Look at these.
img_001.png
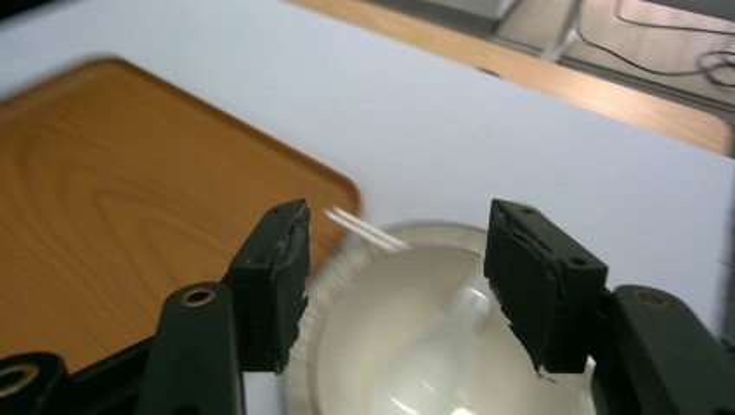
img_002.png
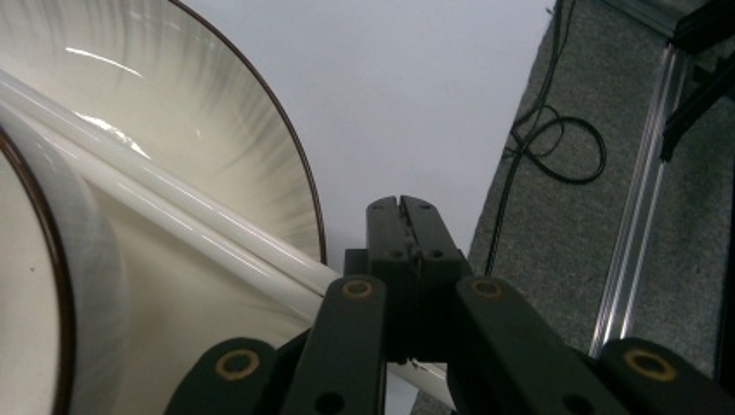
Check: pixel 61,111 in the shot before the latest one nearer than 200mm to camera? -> no
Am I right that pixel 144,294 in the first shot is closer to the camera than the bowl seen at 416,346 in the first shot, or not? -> no
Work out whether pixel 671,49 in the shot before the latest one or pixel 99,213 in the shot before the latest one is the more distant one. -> It would be pixel 671,49 in the shot before the latest one.
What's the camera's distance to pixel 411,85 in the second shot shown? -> About 156mm from the camera.
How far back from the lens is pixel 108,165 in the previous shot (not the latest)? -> Somewhere near 327mm.
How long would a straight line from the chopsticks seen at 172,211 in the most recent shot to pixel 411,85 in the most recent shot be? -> 103mm
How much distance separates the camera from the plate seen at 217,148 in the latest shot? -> I'd estimate 123mm.
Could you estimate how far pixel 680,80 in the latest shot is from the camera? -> It's 1073mm away.
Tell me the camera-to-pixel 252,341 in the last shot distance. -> Roughly 60mm.
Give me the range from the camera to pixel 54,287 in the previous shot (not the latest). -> I'd estimate 257mm.
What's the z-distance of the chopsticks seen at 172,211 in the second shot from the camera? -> 110mm or so.
